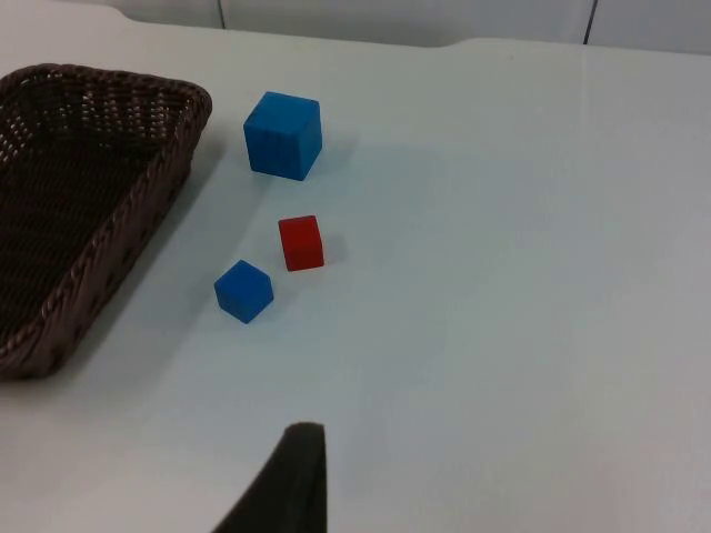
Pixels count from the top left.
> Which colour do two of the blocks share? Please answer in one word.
Blue
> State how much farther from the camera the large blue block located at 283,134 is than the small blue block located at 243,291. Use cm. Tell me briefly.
Approximately 8.2 cm.
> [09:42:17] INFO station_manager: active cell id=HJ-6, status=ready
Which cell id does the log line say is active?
HJ-6
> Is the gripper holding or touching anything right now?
No, the gripper doesn't appear to be holding or touching any object.
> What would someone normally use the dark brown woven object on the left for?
It is a basket, normally used for holding or carrying things.
